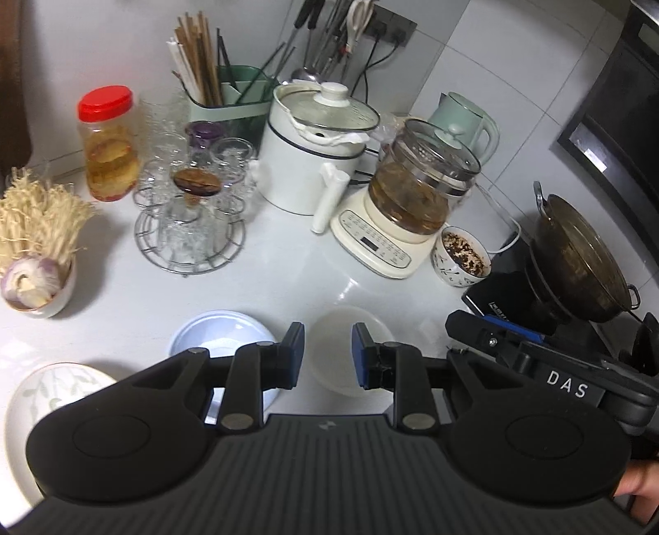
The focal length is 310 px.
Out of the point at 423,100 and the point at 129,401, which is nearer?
the point at 129,401

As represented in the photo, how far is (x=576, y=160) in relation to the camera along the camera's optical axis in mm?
613

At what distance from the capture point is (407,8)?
1.956 ft

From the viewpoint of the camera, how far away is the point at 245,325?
0.33 metres

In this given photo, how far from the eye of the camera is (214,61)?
1.357 ft

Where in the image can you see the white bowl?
(346, 350)

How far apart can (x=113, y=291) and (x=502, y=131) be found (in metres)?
1.05

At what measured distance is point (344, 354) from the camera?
1.297ft

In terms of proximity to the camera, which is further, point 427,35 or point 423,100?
point 423,100

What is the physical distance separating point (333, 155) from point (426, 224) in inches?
7.68

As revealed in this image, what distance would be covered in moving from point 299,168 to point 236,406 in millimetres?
427

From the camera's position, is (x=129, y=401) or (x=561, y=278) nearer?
(x=129, y=401)

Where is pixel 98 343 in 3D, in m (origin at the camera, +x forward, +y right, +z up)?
(0.281, -0.273, -0.101)

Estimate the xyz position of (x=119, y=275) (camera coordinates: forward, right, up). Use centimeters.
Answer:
(34.5, -28.0, -2.3)

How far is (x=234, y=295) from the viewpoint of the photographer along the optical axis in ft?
1.29

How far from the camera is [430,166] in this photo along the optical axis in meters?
0.43

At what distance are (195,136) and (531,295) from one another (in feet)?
2.35

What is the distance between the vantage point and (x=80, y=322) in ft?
0.93
